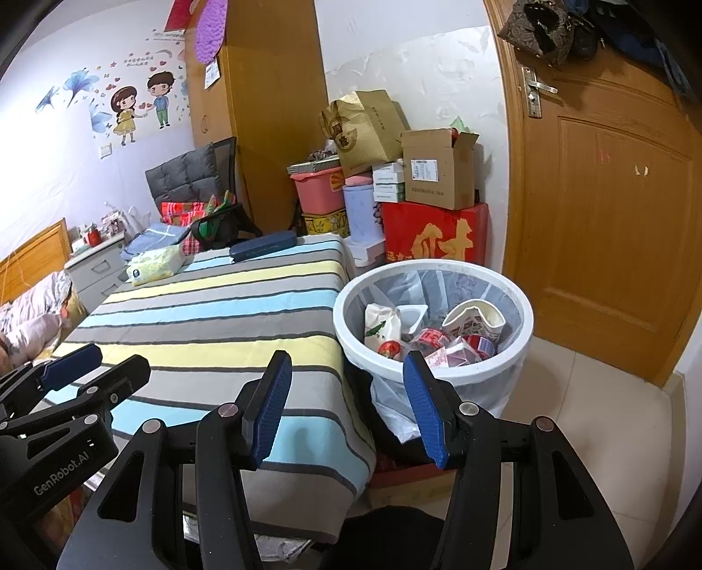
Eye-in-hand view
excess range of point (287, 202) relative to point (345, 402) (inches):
39
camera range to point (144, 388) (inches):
9
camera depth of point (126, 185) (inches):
46
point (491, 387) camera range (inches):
9
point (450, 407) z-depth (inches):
3
